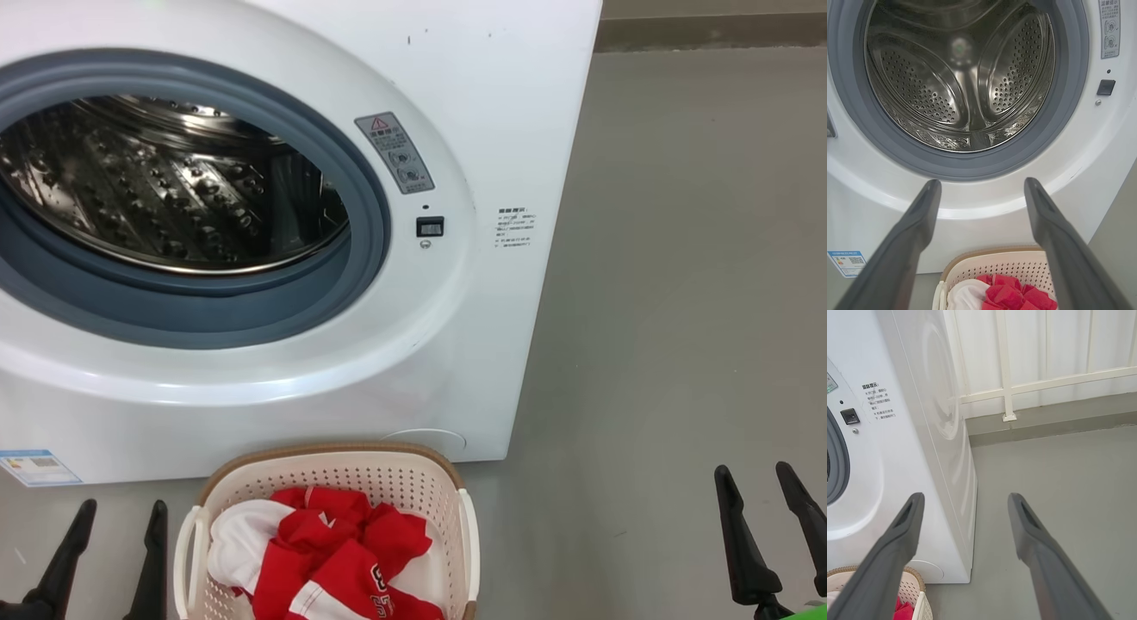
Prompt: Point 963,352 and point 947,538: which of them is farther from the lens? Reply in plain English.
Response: It would be point 963,352.

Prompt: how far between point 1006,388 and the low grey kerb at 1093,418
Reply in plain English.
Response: Straight line: 0.485 m.

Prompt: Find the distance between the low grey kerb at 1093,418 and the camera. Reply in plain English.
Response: Maybe 1.172 m.

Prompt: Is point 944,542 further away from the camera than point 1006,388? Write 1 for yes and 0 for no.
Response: 0

